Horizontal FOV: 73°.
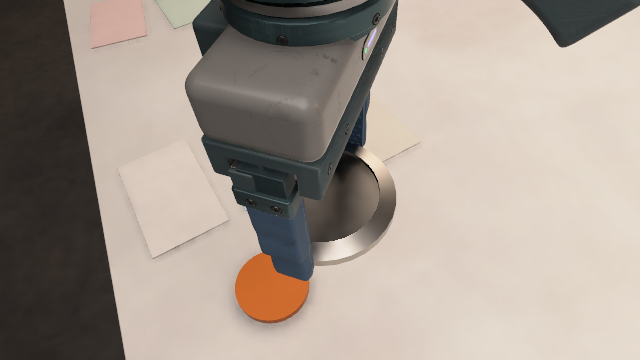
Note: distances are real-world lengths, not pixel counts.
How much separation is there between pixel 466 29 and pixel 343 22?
77.3 centimetres

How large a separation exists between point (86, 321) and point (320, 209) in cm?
130.7

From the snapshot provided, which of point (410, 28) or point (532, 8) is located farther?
point (410, 28)

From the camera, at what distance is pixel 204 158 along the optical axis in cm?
66.2

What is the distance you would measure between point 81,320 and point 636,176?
4.618 ft

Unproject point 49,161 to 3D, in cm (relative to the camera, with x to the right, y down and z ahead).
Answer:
(-105.4, -7.2, 168.0)

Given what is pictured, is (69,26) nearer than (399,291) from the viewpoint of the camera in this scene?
No

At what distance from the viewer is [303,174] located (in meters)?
0.15

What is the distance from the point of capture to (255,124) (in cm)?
13.7

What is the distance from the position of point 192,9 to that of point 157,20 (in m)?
0.08

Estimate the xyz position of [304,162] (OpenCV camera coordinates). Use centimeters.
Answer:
(-0.5, -0.6, 14.8)

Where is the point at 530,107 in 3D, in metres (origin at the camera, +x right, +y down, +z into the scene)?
(0.336, -0.116, 0.687)

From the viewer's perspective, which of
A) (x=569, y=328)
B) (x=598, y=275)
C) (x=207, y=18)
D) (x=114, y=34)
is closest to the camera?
(x=207, y=18)

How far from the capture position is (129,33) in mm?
870

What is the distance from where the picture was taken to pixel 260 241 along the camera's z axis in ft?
0.66

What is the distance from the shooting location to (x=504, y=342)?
476mm

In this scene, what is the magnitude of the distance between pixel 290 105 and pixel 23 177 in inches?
74.01

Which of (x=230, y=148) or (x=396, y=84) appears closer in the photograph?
(x=230, y=148)

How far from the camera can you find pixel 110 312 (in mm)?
1297

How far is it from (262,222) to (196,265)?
0.40m

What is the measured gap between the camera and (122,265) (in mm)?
560

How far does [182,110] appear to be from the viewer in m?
0.73

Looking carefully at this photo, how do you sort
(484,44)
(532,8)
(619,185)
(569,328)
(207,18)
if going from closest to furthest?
(532,8)
(207,18)
(569,328)
(619,185)
(484,44)
